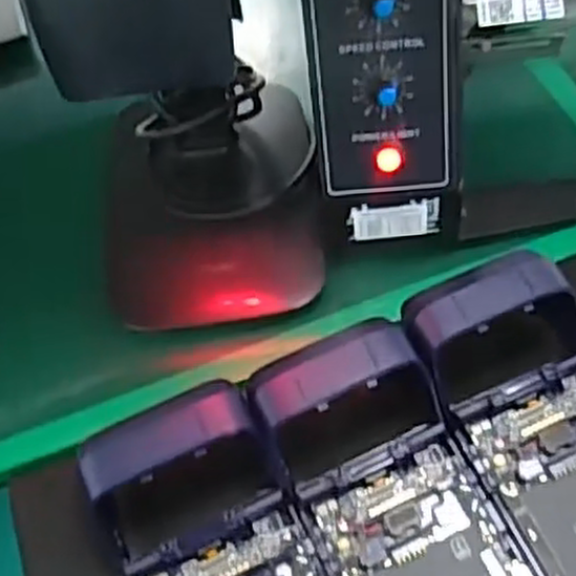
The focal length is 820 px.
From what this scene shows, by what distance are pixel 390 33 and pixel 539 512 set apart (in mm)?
230

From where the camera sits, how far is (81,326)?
0.456m

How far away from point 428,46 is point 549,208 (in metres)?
0.132

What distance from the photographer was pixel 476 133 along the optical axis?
55.4 centimetres

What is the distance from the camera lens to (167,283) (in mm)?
449

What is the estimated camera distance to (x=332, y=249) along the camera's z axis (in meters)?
0.460

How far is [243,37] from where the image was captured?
0.540m

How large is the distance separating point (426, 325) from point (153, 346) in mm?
155

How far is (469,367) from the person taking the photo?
16.86 inches

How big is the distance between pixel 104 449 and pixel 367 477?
0.121 meters

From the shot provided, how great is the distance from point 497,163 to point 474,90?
0.051 m

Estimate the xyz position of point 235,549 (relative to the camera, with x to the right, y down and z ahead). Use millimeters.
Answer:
(-23, 118, 374)

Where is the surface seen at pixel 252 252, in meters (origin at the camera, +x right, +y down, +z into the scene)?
(-0.018, -0.019, 0.444)

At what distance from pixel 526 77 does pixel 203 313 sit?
0.265m

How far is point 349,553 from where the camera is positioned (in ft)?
1.205

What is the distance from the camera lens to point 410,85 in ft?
1.266

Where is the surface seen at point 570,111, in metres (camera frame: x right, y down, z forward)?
(0.180, -0.112, 0.510)

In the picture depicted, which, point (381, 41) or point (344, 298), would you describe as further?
point (344, 298)

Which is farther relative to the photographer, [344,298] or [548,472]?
[344,298]

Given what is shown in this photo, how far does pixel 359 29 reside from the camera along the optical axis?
0.374m
